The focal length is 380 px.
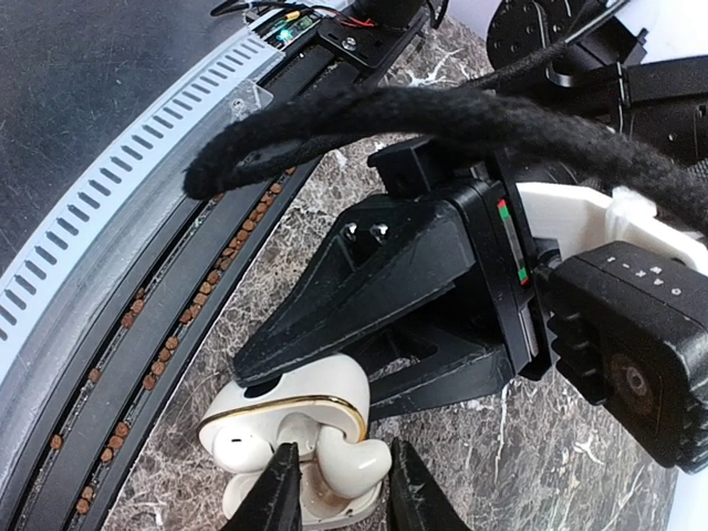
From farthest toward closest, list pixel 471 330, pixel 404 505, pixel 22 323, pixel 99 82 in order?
1. pixel 99 82
2. pixel 22 323
3. pixel 471 330
4. pixel 404 505

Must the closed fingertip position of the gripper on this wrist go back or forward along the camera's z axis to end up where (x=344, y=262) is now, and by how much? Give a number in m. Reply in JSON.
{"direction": "forward", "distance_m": 0.044}

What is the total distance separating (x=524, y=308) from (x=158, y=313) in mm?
188

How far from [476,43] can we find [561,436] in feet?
1.64

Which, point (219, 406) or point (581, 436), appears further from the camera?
point (581, 436)

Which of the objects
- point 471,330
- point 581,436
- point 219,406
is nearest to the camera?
point 219,406

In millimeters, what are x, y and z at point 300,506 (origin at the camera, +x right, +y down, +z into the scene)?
(-11, 64, 87)

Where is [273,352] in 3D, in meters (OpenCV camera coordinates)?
(-0.020, 0.025, 0.106)

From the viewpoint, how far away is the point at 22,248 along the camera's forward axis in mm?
171

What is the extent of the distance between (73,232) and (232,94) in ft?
0.50

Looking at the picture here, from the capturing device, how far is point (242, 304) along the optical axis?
22.2cm

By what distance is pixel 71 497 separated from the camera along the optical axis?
145 millimetres

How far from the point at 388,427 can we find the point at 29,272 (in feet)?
0.81

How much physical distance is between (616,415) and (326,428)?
7.3 centimetres

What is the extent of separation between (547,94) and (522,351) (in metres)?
0.12

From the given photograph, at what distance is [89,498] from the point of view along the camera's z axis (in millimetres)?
150

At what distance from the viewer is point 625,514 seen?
0.30 meters

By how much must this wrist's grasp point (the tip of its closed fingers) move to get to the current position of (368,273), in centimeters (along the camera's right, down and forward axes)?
(0.7, -5.0, 1.1)

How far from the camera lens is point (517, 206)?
111 millimetres

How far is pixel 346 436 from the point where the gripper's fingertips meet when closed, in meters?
0.009

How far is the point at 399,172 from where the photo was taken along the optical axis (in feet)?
0.41

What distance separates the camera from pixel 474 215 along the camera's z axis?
103 millimetres

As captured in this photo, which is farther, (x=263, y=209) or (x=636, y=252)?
(x=263, y=209)

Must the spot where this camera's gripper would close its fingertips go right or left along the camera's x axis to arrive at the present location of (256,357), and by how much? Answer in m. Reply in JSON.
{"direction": "left", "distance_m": 0.026}

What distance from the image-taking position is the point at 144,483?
0.544 feet

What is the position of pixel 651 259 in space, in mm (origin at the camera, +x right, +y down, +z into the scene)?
(66, -1, 63)

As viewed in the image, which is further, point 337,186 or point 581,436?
point 581,436
